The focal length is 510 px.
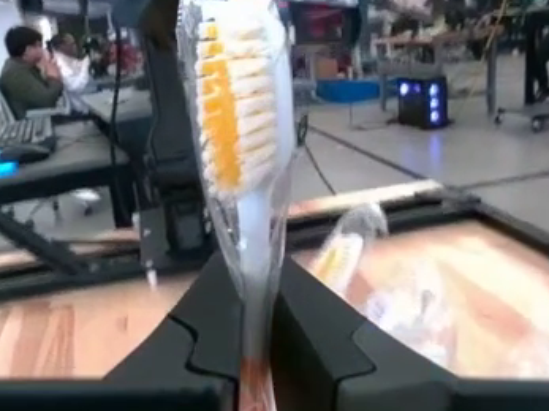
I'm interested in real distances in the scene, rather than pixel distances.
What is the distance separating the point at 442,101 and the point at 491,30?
0.774 m

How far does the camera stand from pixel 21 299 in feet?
1.829

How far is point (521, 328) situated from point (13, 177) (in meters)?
0.793

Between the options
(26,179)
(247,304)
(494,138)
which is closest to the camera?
(247,304)

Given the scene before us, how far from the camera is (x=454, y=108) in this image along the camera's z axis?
5332 mm

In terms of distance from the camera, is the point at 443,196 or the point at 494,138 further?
the point at 494,138

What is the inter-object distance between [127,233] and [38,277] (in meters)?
0.170

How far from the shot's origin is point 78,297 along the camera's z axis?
1.819 ft

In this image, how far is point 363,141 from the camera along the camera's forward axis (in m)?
4.715

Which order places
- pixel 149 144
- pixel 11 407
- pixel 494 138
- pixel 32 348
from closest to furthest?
pixel 11 407
pixel 32 348
pixel 149 144
pixel 494 138

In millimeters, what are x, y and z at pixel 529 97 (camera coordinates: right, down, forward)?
(2222, -965, 4838)

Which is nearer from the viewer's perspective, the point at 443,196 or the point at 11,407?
the point at 11,407

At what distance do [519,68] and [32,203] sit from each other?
514.5 cm

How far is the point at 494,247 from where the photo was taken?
2.009ft

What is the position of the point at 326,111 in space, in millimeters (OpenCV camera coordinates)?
(565, -1065, 5892)

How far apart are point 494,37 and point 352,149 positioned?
1753mm

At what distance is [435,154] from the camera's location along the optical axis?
4.152 meters

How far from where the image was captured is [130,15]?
9.51 inches

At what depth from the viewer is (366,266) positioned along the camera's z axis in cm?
59.0

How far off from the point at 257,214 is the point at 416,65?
18.354ft

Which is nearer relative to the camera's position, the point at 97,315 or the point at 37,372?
the point at 37,372

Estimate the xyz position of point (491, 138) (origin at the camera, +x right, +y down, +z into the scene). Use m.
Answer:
(1.752, -0.558, 4.468)

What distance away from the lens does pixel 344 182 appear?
367.6cm
